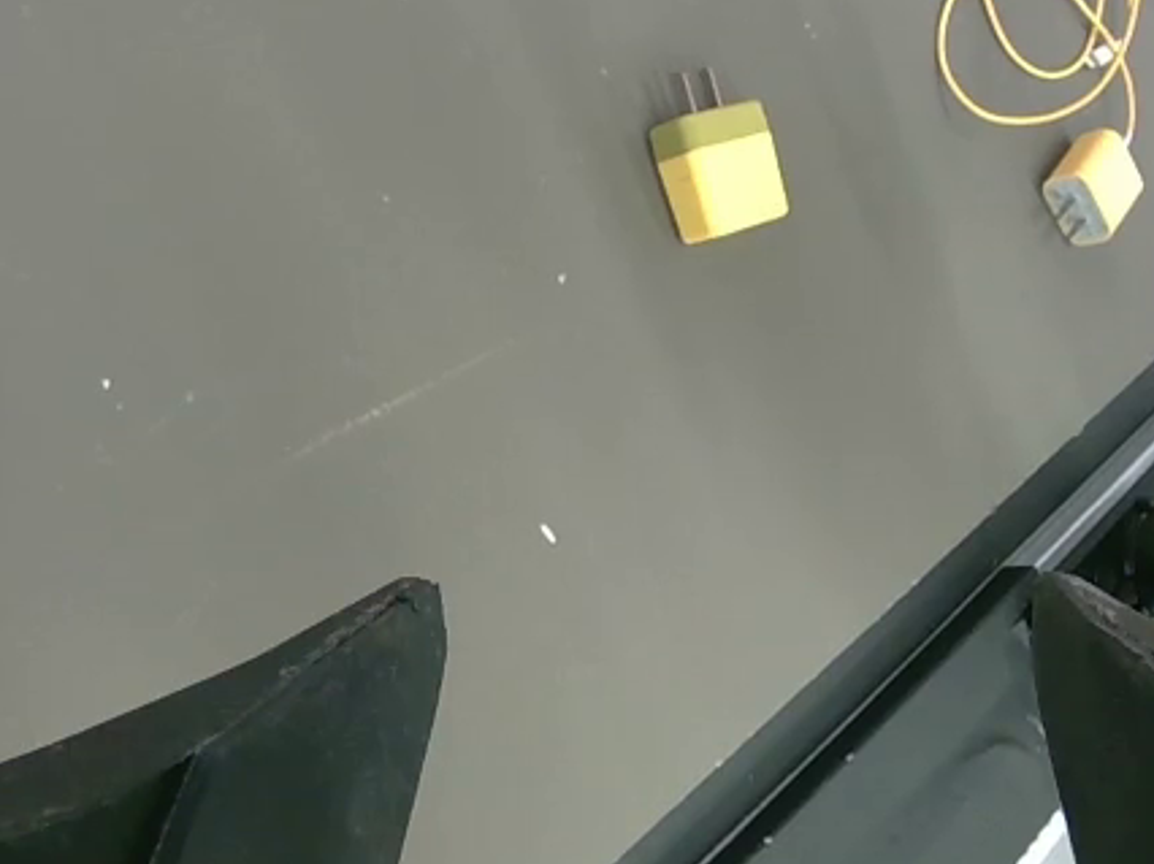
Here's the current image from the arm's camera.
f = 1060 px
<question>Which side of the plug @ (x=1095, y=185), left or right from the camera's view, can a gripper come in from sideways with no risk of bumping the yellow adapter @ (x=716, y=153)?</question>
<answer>right</answer>
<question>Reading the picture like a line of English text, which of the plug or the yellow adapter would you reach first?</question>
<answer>the yellow adapter</answer>
